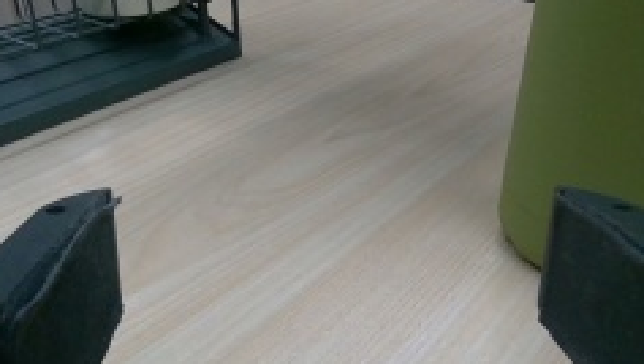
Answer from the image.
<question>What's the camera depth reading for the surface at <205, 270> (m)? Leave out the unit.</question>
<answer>0.237</answer>
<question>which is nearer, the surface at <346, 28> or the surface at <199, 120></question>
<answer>surface at <199, 120></answer>
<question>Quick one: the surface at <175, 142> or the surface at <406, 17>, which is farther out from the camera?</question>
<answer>surface at <406, 17></answer>
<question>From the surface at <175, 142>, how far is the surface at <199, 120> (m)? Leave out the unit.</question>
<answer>0.030</answer>
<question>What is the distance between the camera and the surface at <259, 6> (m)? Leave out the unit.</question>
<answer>0.598</answer>
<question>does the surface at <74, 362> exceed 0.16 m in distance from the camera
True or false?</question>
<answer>false</answer>
